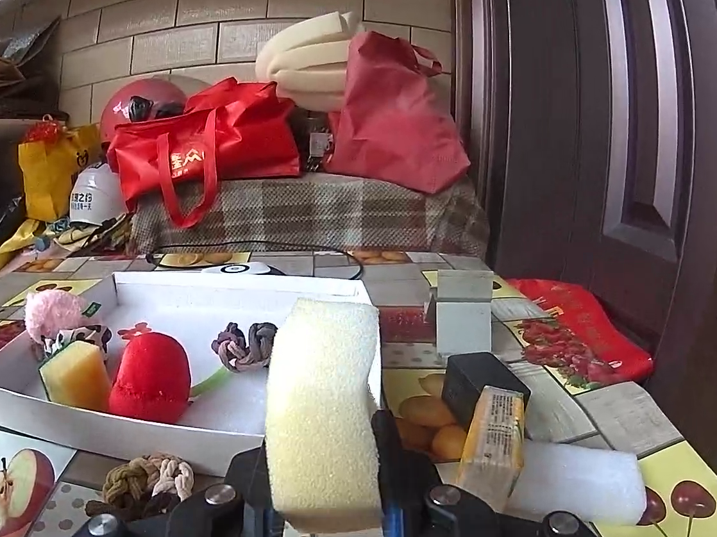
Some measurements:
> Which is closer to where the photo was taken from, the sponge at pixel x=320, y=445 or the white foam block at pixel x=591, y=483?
sponge
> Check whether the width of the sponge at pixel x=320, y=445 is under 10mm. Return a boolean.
false
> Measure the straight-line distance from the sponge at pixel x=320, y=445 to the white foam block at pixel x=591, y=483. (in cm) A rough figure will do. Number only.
19
